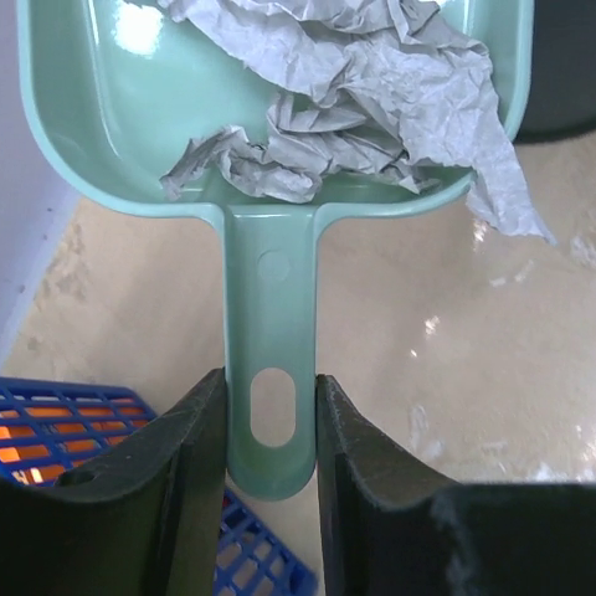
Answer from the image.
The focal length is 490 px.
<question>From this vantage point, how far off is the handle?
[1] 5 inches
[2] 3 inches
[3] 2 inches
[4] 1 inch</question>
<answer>1</answer>
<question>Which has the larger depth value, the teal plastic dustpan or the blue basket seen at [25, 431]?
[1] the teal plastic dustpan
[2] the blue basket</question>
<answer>2</answer>
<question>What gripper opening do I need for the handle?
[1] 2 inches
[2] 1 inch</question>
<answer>2</answer>
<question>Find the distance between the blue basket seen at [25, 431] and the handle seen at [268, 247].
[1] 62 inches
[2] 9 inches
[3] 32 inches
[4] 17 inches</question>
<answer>2</answer>
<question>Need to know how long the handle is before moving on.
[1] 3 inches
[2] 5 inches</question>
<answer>1</answer>
